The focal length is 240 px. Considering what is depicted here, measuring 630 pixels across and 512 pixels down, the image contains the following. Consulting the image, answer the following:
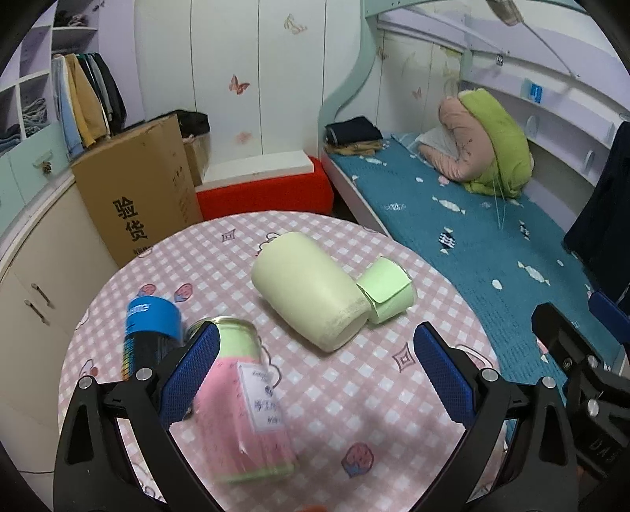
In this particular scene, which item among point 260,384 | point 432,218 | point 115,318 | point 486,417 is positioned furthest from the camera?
point 432,218

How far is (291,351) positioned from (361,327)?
0.077m

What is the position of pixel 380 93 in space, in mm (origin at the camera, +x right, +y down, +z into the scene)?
(448, -1116, 1361)

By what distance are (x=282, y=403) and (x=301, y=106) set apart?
158.7cm

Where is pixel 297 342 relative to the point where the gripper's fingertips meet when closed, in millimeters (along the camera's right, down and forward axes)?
(-18, 55, 112)

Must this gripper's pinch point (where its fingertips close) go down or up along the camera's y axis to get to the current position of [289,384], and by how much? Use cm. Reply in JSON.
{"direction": "down", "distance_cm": 8.7}

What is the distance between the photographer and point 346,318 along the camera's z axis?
20.3 cm

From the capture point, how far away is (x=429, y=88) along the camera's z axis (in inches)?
53.26

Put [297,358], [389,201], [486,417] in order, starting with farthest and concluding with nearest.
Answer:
1. [389,201]
2. [297,358]
3. [486,417]

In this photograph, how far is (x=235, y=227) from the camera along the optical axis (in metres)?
0.392

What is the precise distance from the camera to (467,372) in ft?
0.215

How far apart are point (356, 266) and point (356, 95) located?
4.932 ft

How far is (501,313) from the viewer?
1.784 ft

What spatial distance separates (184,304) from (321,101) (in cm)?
152.0

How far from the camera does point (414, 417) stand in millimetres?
175

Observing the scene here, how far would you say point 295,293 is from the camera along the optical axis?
0.218 metres

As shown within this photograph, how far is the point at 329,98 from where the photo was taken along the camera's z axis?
132.2cm

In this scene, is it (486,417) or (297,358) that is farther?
(297,358)

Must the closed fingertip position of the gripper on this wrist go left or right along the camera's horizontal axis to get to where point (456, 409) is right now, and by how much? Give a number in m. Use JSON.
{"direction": "right", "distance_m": 0.049}

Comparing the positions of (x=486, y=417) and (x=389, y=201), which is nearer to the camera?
(x=486, y=417)

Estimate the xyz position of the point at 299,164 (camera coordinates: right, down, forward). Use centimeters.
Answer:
(-9.0, -54.0, 135.6)

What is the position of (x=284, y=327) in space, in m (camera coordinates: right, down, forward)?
(-0.034, 0.078, 0.256)

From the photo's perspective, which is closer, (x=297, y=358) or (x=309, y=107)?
(x=297, y=358)

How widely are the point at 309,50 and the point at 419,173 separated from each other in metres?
1.007

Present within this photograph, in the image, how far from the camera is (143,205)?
0.800 meters

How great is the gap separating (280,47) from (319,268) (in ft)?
4.942

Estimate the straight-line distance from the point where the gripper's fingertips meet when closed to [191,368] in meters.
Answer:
0.071
